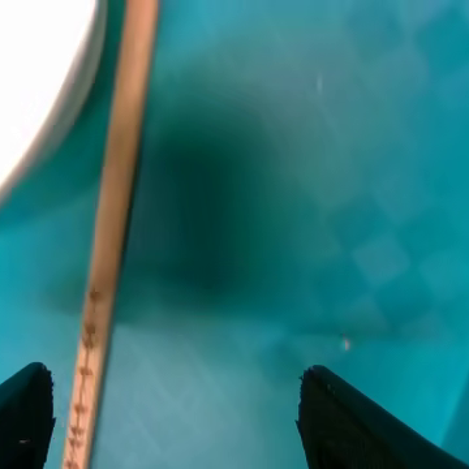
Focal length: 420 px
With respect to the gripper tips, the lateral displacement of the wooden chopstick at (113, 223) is 0.6 inches to the left.
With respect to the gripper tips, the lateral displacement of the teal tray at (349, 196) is 1.7 inches to the right.
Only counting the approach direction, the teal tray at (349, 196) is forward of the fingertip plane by 1.1 inches.
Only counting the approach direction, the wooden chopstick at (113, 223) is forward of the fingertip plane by 1.2 inches.
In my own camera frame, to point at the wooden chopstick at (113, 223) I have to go up.
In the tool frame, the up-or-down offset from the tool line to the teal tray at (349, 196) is 1.4 inches up.
